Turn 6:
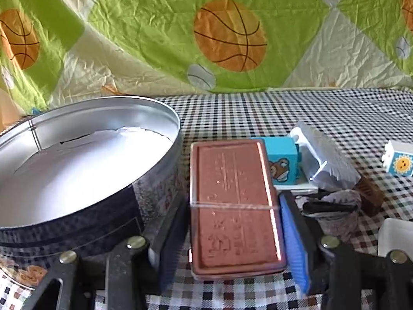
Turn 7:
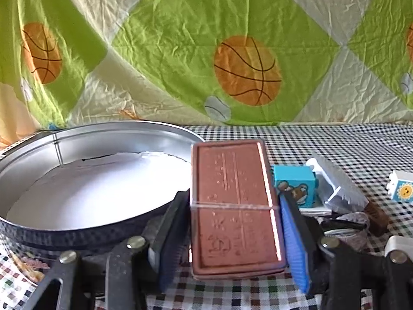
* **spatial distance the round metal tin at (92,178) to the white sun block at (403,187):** 42.2cm.
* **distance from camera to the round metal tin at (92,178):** 28.5cm.
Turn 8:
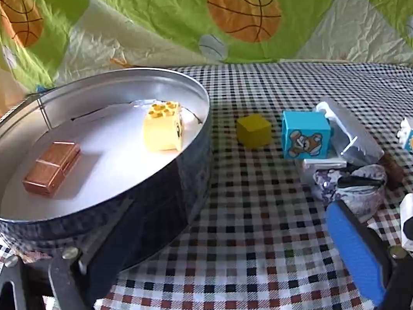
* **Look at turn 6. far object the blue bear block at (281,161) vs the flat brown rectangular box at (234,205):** The blue bear block.
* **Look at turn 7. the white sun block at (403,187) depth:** 24.9cm.
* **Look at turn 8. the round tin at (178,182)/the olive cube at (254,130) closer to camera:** The round tin.
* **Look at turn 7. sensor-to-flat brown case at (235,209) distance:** 10.7cm.
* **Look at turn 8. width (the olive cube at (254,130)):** 3.9cm.
